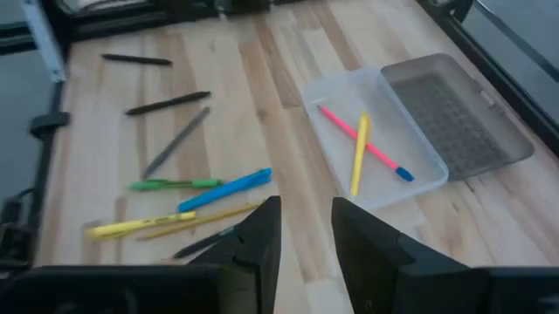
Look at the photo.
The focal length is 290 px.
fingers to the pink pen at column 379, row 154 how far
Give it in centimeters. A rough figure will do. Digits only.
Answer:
32
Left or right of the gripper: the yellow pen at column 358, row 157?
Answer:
right
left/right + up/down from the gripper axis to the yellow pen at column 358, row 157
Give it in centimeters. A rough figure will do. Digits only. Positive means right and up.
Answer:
10, -8
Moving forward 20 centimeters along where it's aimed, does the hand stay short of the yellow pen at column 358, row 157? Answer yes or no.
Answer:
Yes
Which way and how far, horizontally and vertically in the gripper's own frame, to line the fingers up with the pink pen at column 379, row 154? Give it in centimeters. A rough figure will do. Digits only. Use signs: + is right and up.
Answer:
13, -8
